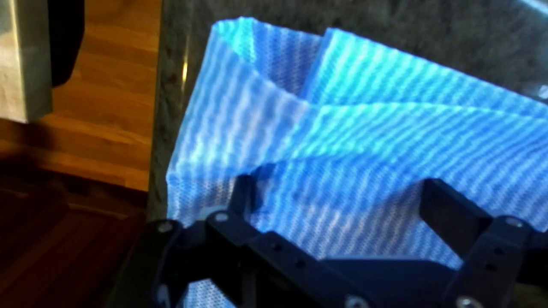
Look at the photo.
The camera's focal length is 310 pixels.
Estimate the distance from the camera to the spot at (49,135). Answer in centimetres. 120.0 cm.
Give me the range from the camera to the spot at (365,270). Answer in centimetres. 9.1 cm.
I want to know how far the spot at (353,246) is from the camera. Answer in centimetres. 16.0 cm.
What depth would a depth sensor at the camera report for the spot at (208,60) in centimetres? 12.9 cm.
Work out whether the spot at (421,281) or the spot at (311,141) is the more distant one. The spot at (311,141).
